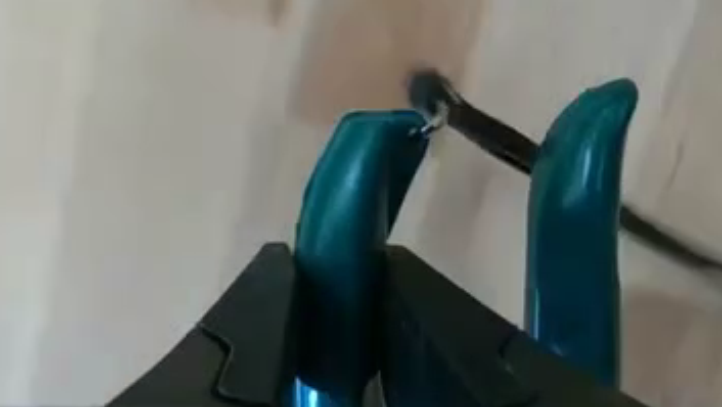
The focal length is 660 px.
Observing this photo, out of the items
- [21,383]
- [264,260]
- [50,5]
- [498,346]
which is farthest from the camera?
[21,383]

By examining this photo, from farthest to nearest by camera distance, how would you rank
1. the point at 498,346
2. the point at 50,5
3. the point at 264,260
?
the point at 50,5 → the point at 264,260 → the point at 498,346

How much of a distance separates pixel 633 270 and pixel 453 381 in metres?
0.111

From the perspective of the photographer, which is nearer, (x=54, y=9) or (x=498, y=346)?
(x=498, y=346)

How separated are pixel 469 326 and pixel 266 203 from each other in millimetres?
92

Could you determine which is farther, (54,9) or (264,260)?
(54,9)

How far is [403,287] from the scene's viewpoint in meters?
0.091

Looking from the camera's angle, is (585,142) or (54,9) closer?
(585,142)

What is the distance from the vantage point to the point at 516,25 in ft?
0.503

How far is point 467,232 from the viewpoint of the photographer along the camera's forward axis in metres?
0.163

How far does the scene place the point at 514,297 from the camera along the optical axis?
6.53 inches

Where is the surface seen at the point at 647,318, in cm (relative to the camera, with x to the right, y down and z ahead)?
(6.7, 2.7, 16.9)

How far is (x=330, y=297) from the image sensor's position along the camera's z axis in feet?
0.305

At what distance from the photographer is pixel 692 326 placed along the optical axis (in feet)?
0.554

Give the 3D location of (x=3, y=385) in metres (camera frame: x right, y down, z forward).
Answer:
(-0.100, 0.051, 0.175)

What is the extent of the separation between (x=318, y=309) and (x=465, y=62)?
8.3cm

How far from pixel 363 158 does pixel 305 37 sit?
70 mm

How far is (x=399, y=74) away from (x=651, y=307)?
0.267ft

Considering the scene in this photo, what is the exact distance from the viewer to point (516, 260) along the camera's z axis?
0.164m

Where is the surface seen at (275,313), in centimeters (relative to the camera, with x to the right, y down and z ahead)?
(-1.1, 1.3, 8.0)

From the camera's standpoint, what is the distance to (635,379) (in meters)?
0.172

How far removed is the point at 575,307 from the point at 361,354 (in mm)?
32

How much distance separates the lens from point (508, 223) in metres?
0.162
